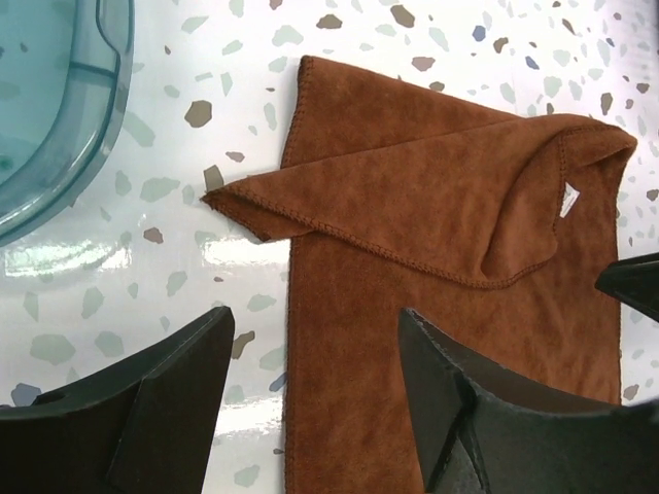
- How far off is the surface at (527, 322) from whoever took this picture in centimeters?
- 31.2 cm.
- Find the real distance, not the image one, between the surface at (89, 439) and the surface at (561, 128). (Unit: centimeters)
- 34.9 cm.
- The surface at (544, 444) is it farther from camera than the surface at (561, 128)? Reply YES or NO.
- NO.
